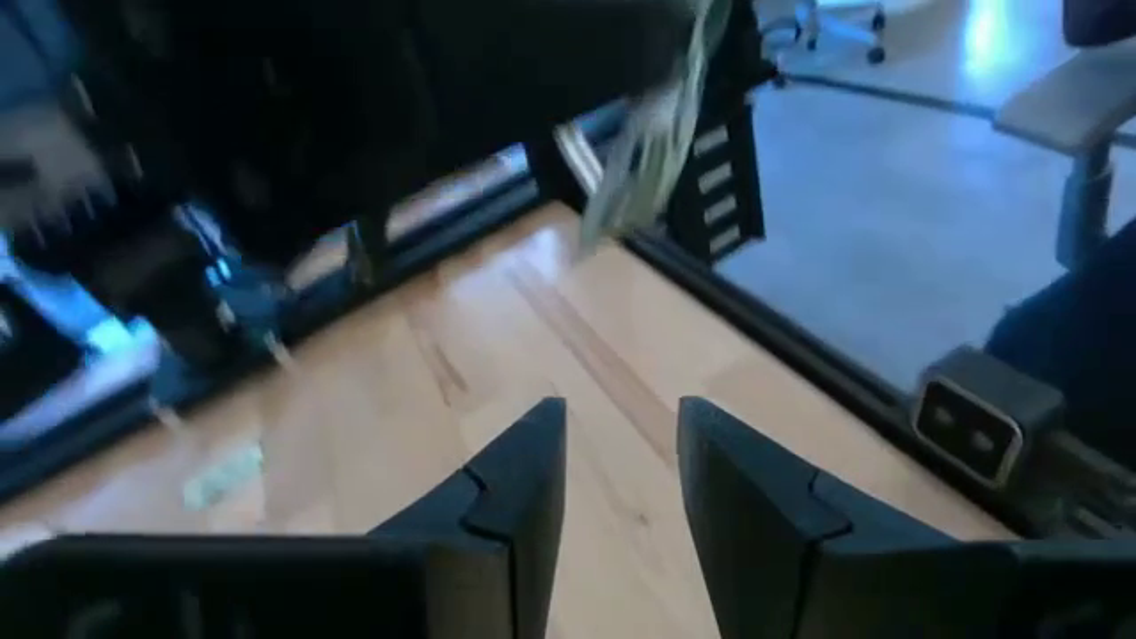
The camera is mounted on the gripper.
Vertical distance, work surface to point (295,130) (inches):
10
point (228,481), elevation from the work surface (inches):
0
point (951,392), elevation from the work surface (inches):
2
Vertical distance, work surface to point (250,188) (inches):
10
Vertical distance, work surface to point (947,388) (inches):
2
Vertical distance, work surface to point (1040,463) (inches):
1
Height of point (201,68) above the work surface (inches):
10
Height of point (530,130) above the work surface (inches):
10
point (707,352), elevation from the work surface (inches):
0
